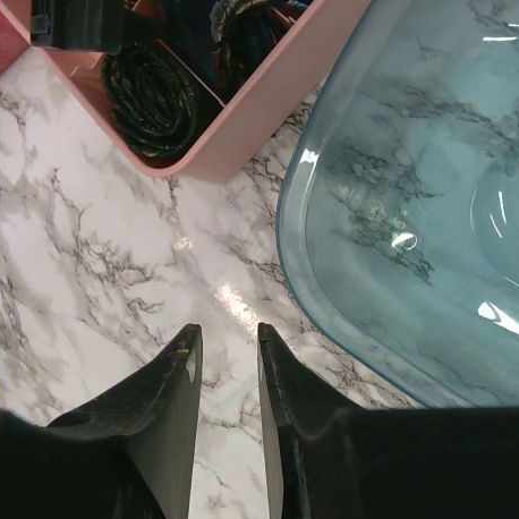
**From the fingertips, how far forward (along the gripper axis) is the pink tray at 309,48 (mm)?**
About 189 mm

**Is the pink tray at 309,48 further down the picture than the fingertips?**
No

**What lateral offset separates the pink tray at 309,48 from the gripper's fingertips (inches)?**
Right by 1.8 in

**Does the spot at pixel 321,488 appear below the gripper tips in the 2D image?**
Yes

